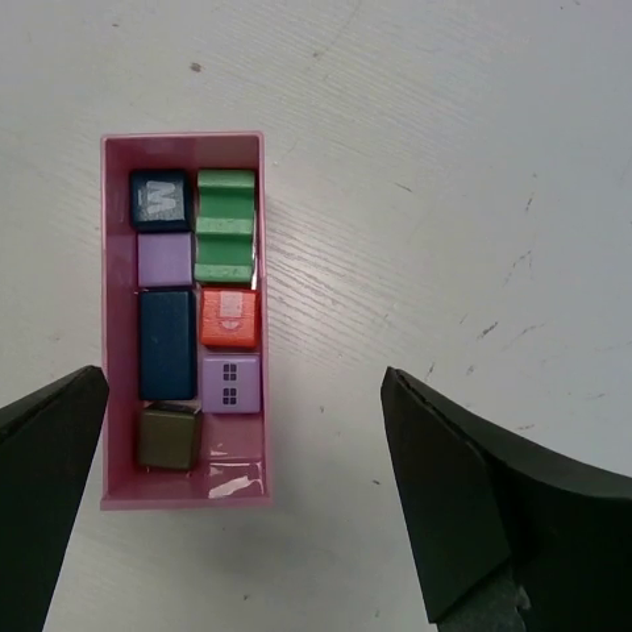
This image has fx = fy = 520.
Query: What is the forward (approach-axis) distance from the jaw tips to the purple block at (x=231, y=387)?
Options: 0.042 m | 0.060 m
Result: 0.060 m
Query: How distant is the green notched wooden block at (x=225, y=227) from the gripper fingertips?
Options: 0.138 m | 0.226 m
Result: 0.138 m
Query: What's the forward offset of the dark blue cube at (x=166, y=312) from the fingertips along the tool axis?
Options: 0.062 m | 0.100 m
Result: 0.100 m
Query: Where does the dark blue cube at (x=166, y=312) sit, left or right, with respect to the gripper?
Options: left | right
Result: left
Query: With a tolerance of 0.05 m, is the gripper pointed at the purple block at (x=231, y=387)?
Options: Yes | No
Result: No
